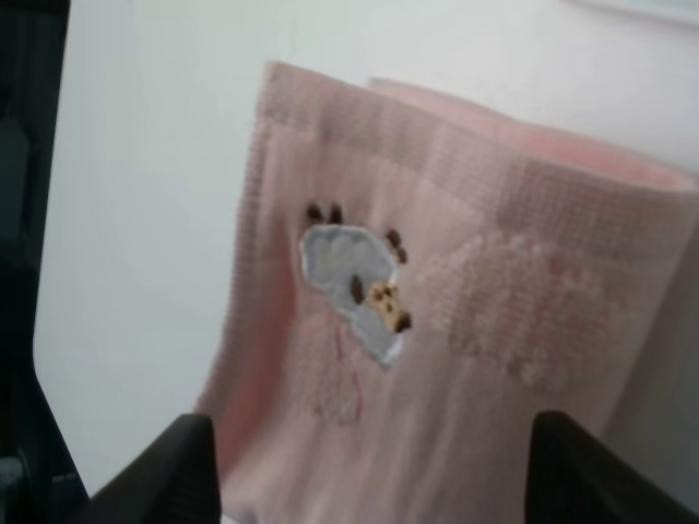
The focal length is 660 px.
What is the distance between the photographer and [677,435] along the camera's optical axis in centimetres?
14.1

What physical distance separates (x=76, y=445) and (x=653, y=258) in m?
0.484

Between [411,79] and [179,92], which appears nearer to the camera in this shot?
[411,79]

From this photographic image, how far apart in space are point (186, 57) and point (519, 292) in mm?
256

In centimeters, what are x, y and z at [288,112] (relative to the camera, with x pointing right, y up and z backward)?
(-1.4, 3.3, -14.7)

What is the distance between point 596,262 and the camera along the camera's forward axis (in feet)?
0.368

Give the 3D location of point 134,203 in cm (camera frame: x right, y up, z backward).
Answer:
(-12.7, 3.6, -39.1)

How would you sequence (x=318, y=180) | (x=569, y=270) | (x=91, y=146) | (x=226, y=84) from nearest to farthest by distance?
(x=569, y=270) → (x=318, y=180) → (x=226, y=84) → (x=91, y=146)

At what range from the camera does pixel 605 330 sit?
0.378 feet

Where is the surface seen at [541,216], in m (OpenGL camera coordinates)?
(0.032, 0.008, -0.113)

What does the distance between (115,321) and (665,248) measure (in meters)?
0.376

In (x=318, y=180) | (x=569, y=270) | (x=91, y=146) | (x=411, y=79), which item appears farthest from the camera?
(x=91, y=146)

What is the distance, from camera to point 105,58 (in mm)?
420

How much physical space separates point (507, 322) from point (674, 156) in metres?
0.056

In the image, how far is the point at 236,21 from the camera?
0.925 feet

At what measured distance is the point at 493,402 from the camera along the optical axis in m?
0.123

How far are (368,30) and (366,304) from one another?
110mm

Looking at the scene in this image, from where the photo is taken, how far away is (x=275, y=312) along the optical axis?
16.5 cm

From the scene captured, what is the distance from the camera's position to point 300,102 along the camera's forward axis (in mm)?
145

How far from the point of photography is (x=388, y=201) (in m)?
0.140

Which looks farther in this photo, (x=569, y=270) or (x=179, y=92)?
(x=179, y=92)

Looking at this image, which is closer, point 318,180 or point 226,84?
point 318,180
